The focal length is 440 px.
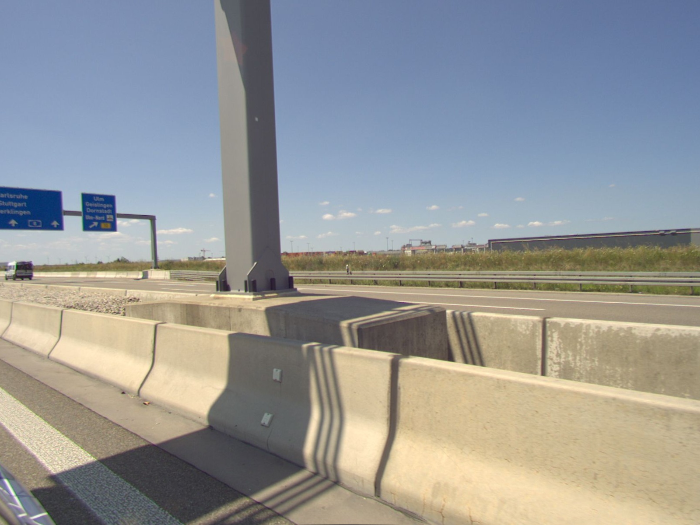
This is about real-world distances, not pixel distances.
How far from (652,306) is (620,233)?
4880 centimetres

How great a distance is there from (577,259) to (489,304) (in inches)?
420

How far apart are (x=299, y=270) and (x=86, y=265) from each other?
191ft

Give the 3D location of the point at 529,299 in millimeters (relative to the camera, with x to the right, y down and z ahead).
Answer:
(6874, 1376, 16750)

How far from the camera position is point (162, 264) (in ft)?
184

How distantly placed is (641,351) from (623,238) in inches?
2366

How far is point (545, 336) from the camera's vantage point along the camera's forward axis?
4.48 m

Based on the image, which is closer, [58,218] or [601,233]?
[58,218]

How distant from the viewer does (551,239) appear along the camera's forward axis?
60393 mm

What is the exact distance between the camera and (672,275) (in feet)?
56.7

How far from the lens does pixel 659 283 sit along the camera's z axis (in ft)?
57.2

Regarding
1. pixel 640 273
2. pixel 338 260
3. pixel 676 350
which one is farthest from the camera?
pixel 338 260

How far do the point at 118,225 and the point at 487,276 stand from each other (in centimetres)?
4476

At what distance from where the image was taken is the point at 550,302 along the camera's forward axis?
49.8 ft

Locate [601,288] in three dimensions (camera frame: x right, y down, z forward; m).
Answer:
(11.27, 1.13, 19.59)

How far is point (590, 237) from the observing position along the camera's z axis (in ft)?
188

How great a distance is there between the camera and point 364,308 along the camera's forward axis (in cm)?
459

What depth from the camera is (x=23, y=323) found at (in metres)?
9.03

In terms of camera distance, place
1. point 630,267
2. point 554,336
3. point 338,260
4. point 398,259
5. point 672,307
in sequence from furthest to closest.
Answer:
point 338,260, point 398,259, point 630,267, point 672,307, point 554,336

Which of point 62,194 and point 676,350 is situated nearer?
point 676,350

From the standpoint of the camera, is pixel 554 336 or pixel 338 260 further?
pixel 338 260

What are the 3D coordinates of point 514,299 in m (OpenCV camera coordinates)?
(6.42, 1.38, 17.08)

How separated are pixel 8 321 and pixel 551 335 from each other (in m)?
11.1
